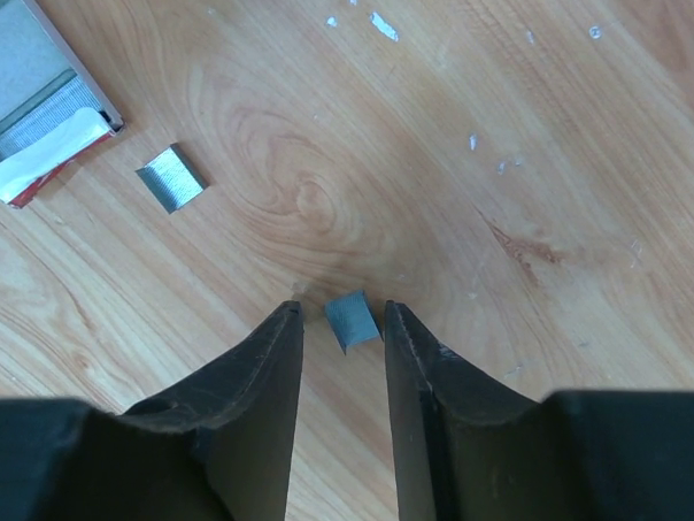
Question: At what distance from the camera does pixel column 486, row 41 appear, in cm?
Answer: 12.6

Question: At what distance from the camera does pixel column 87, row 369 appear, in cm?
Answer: 16.0

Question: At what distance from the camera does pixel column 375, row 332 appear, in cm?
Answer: 15.2

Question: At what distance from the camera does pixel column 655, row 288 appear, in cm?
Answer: 14.8

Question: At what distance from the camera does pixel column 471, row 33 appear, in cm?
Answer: 12.5

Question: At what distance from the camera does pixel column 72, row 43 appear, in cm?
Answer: 12.7

